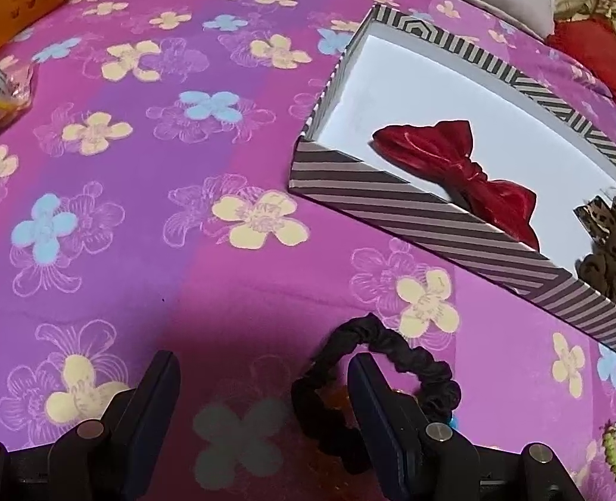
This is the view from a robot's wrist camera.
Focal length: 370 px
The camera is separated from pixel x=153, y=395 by 8.5 centimeters.
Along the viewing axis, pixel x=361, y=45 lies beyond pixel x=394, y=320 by 11.2 centimeters.
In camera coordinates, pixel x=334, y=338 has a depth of 14.1 centimeters.
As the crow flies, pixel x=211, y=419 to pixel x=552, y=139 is 36.6 centimeters.
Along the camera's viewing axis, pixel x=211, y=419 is 12.4 centimeters out.
